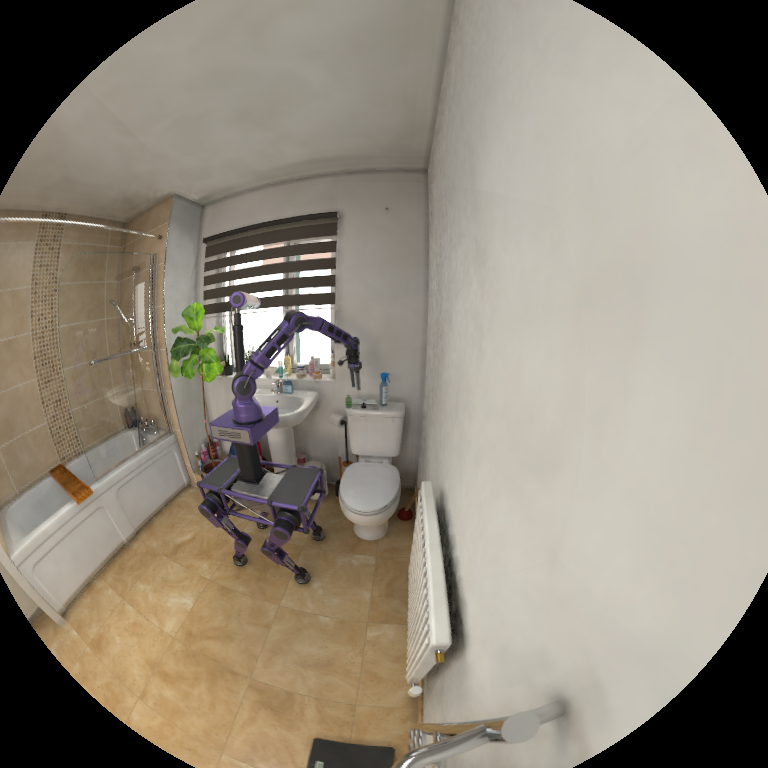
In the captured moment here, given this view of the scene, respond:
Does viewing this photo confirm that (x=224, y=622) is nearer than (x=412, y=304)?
Yes

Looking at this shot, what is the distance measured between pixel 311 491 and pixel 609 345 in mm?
1190

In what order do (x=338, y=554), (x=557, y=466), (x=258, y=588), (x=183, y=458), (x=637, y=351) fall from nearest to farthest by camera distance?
(x=637, y=351), (x=557, y=466), (x=258, y=588), (x=338, y=554), (x=183, y=458)

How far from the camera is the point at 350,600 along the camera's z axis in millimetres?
990

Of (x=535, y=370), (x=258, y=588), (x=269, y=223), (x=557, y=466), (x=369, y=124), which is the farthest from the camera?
(x=269, y=223)

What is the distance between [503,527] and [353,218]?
1776mm

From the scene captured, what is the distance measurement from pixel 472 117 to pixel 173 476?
263.1 centimetres

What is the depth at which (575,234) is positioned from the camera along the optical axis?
0.165m

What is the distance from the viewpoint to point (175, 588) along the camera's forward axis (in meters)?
0.772

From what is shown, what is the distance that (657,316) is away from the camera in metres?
0.091

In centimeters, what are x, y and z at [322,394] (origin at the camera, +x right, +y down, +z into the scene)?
(-43.5, 7.4, 178.7)

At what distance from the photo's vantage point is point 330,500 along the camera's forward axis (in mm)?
1802

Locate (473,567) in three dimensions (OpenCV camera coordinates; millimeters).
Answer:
(176, 361, 397)

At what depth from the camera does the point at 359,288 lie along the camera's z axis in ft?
5.185

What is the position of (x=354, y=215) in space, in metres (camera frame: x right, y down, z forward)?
(-0.195, -1.116, 1.449)

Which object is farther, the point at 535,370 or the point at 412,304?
the point at 412,304

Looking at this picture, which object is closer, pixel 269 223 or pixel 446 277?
pixel 446 277

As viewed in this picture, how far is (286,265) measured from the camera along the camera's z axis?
5.045ft

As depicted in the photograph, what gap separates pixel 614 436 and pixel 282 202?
6.822 ft

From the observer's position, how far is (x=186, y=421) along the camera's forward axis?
64.23 inches

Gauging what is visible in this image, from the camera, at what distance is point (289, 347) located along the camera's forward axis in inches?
74.53

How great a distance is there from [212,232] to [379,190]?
4.477 feet

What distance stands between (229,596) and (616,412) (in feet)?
5.459
